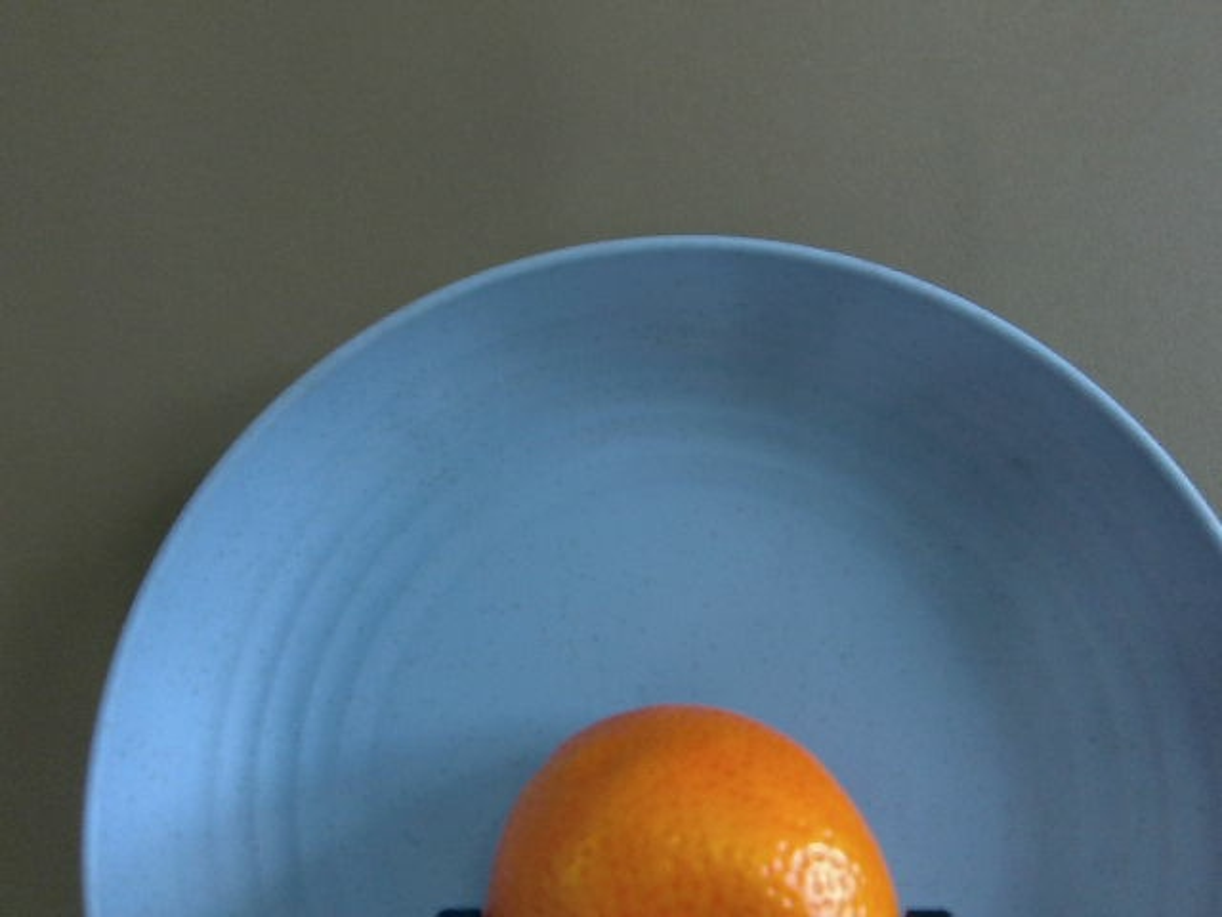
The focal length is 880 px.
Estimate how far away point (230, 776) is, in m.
0.181
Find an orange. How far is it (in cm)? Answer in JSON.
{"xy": [697, 824], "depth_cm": 12.4}
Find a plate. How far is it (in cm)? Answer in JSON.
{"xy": [575, 480], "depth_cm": 19.1}
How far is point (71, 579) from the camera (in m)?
0.206
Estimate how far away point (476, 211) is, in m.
0.204
